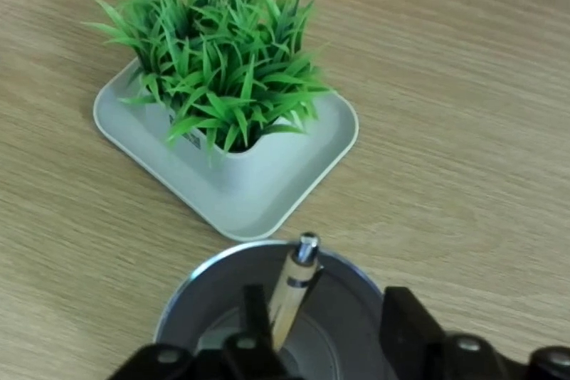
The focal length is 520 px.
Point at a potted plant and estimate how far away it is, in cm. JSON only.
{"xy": [223, 90], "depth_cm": 24.3}
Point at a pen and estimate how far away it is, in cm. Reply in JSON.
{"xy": [302, 262], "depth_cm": 17.5}
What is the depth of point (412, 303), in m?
0.150
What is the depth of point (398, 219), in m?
0.300
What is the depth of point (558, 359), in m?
0.118
